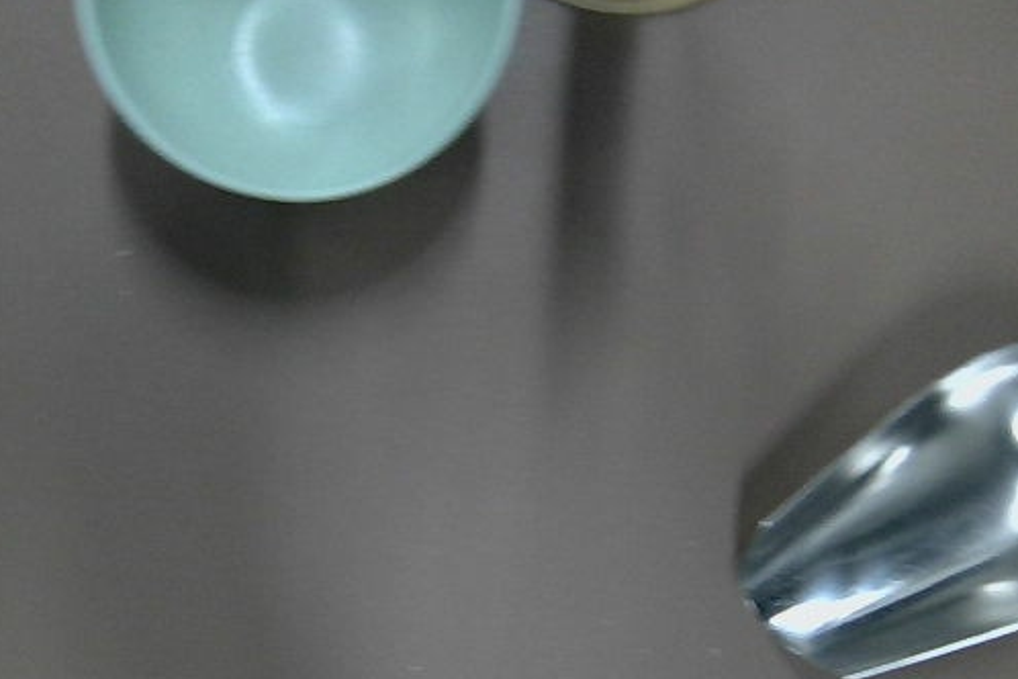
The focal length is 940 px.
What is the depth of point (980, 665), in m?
0.37
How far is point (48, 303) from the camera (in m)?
0.34
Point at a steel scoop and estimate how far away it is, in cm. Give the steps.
Pixel: (945, 534)
Opposite edges: (899, 408), (977, 643)
Size in pixels = √((977 − 899)² + (643 − 408)²) = 248 px
True size ≈ 9.1 cm
Depth = focal length × true size / size in pixels = 940 × 9.1 / 248 = 34.5 cm
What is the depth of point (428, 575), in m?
0.36
